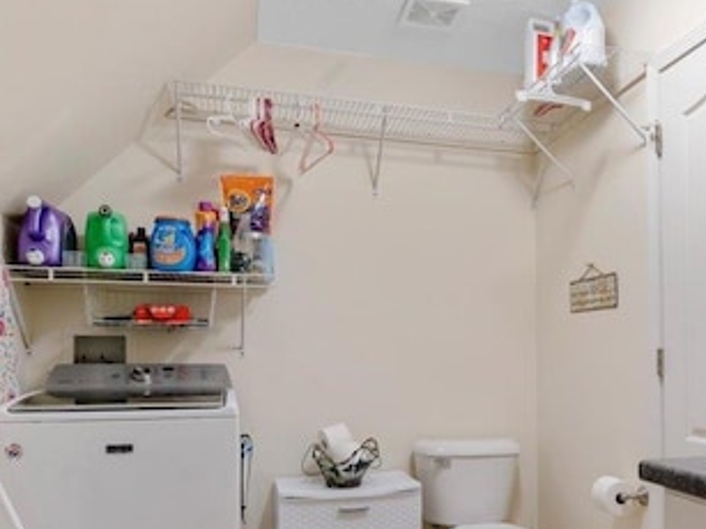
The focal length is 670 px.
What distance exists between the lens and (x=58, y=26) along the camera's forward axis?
1880mm

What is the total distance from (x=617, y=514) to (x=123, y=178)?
7.57ft

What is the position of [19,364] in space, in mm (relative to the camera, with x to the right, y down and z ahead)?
(-1189, 383, 2636)

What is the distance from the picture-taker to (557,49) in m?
2.55

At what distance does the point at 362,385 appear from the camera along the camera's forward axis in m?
2.95

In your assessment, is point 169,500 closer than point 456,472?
Yes

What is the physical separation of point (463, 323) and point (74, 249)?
1.60 metres

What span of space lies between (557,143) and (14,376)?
2325mm

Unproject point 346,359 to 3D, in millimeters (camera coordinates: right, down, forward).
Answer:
(-19, 428, 2957)

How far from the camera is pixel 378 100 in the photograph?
10.1 feet

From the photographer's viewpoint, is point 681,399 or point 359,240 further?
point 359,240

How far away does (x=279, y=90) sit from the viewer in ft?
9.91

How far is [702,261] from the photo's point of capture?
1893 mm

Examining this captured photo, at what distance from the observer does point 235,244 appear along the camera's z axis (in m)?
2.80

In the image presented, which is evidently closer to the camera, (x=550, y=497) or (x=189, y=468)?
(x=189, y=468)

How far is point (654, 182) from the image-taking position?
2.17m

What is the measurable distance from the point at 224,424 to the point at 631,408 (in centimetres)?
141

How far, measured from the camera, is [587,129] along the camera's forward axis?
270cm

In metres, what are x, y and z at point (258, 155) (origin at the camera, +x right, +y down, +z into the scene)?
(-0.37, -0.45, 3.02)

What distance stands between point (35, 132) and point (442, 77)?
5.53 ft

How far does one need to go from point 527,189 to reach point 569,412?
1.10m
